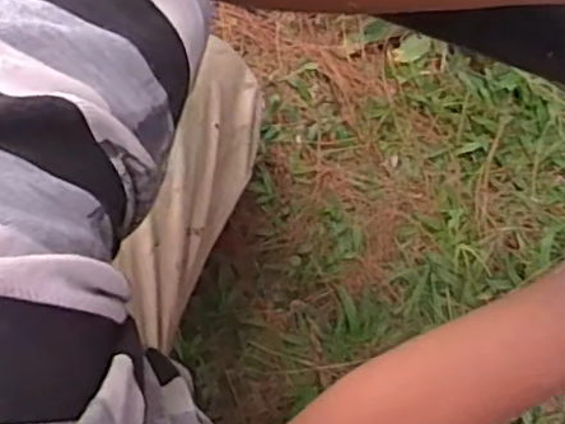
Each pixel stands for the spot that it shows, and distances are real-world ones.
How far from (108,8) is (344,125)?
622 millimetres

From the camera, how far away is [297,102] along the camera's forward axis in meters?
0.81

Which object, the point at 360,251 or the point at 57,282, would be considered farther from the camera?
the point at 360,251

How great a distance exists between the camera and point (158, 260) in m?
0.57

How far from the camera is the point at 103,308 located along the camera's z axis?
0.15 meters

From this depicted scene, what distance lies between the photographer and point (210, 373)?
78.5cm

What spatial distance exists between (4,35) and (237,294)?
63.8cm

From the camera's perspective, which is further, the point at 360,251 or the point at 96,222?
the point at 360,251

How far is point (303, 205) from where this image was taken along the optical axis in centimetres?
79.8

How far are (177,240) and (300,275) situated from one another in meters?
0.23

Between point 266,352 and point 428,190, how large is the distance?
9.87 inches

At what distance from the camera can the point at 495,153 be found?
795mm

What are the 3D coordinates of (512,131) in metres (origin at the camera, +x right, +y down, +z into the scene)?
(0.252, -0.088, 0.795)

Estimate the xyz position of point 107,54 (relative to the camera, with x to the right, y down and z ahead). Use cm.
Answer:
(-4.5, -4.0, 18.8)

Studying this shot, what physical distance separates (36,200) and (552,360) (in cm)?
33.1

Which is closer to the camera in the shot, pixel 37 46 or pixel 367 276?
pixel 37 46

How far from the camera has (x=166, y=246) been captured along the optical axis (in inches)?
22.84

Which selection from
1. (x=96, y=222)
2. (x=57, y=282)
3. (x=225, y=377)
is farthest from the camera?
(x=225, y=377)

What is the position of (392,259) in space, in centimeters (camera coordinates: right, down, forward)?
(12.1, 5.2, 79.3)

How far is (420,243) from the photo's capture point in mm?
790

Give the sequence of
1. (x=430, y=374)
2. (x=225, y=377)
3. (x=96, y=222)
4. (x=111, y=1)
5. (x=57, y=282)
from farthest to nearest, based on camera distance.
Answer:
1. (x=225, y=377)
2. (x=430, y=374)
3. (x=111, y=1)
4. (x=96, y=222)
5. (x=57, y=282)

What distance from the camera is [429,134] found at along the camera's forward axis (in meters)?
0.80

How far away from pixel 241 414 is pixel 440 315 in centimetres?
24.1
